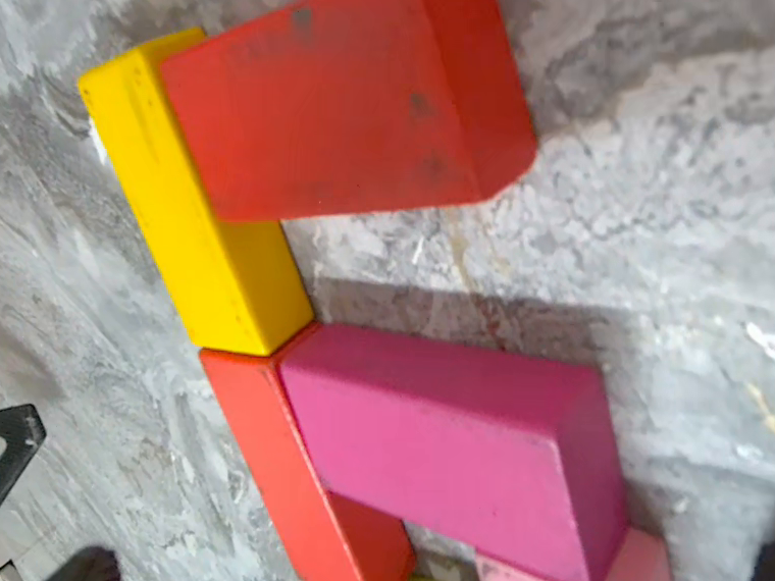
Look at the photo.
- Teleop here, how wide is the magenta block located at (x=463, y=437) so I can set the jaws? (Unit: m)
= 0.03
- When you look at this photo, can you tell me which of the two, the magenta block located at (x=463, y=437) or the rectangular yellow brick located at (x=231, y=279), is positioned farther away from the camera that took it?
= rectangular yellow brick
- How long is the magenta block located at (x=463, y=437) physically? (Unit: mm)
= 65
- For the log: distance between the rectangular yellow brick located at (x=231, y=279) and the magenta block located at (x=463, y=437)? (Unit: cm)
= 6
